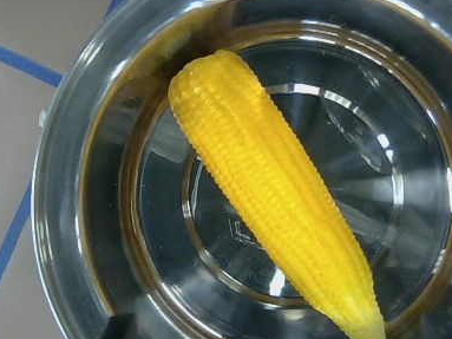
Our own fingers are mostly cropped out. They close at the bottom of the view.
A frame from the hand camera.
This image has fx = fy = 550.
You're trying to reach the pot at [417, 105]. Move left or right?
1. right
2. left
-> 1
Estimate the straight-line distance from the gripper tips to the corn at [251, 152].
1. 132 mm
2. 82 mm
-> 1
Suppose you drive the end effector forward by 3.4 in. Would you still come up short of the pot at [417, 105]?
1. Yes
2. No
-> 1
